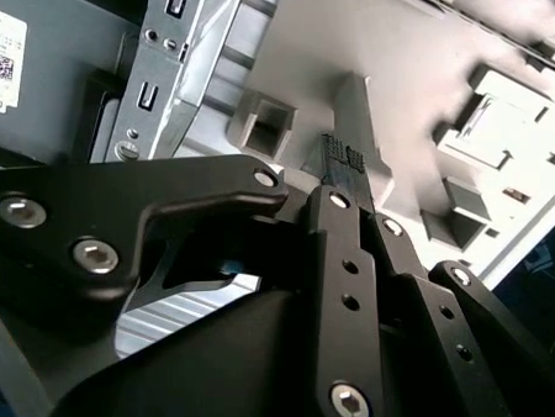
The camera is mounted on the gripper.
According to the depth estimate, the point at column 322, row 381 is 0.07 m from the camera.
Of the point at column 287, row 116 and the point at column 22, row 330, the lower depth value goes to the point at column 22, row 330.
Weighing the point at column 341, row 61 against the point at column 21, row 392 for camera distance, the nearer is the point at column 21, row 392.
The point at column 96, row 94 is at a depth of 0.19 m.
